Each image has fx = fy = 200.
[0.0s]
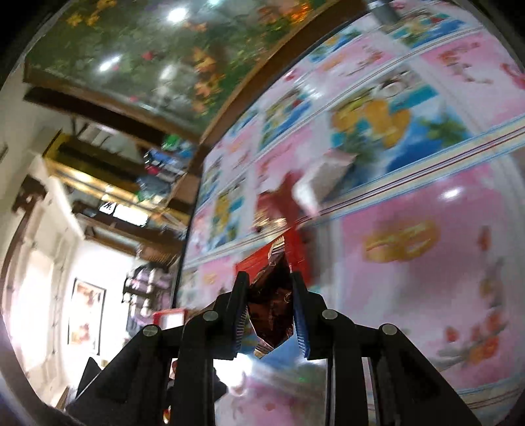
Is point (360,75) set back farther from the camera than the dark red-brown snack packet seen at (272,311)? Yes
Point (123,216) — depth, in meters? 3.194
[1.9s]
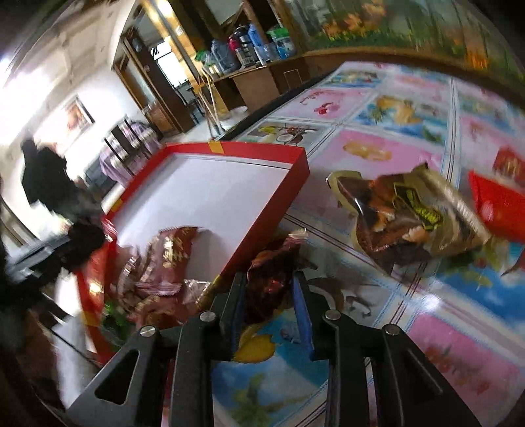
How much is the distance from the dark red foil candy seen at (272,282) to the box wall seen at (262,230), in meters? 0.040
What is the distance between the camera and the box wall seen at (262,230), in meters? 0.135
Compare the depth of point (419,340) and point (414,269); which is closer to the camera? point (419,340)
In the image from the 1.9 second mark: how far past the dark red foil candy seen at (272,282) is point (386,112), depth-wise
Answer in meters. 0.086
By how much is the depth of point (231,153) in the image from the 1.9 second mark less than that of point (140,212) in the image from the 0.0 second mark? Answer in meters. 1.926
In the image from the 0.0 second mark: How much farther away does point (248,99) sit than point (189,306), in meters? 0.693
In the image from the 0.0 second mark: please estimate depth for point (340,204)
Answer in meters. 0.144
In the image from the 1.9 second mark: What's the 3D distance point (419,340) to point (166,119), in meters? 4.098
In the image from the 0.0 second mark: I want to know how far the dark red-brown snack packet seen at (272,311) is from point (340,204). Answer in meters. 0.092
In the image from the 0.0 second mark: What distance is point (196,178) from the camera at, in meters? 1.469
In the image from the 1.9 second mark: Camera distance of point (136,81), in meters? 2.707
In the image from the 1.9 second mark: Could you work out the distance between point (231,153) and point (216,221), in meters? 0.093
